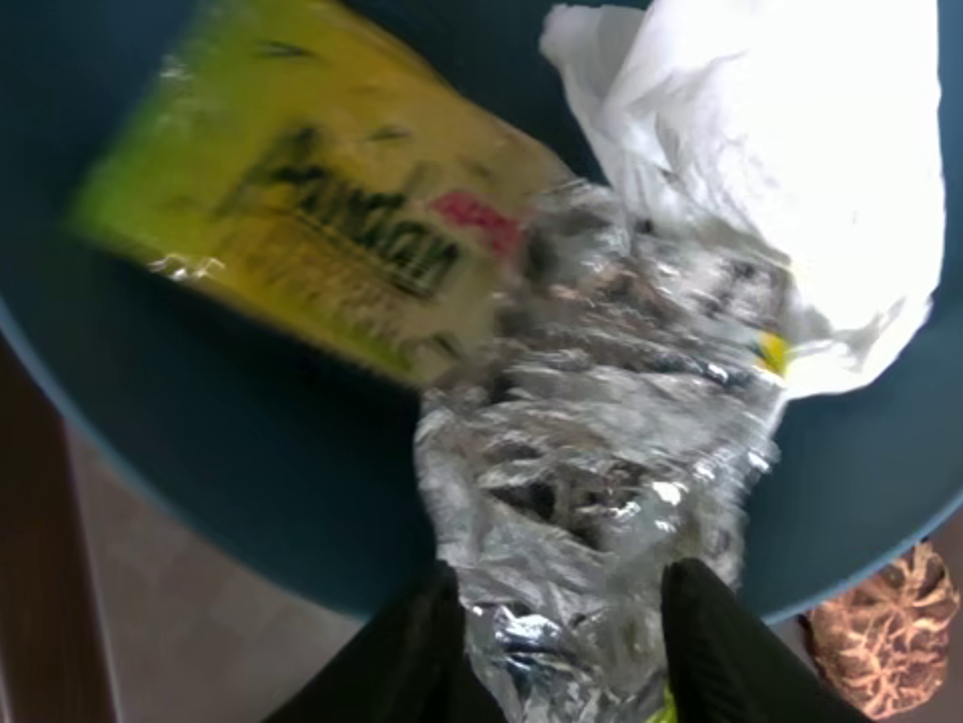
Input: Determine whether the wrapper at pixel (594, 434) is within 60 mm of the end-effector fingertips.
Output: yep
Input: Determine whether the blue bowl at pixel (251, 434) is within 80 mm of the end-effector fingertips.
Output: yep
